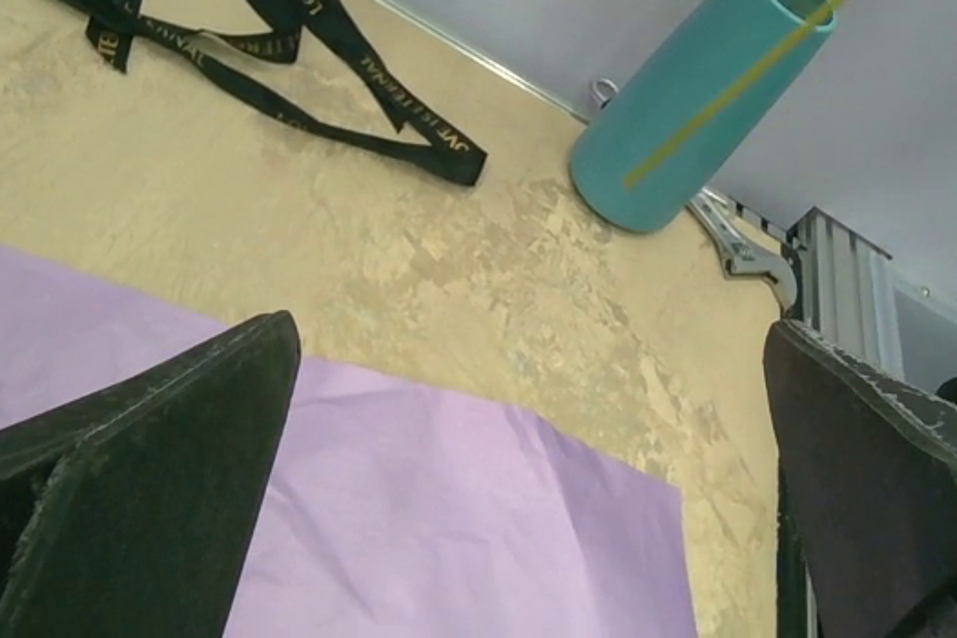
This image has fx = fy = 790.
Input: If the camera pans left, will the vase drift toward the middle of the frame?
Output: no
Input: To nudge the vase with the gripper, which way should the gripper head, right or left, from the camera's view?
Output: right
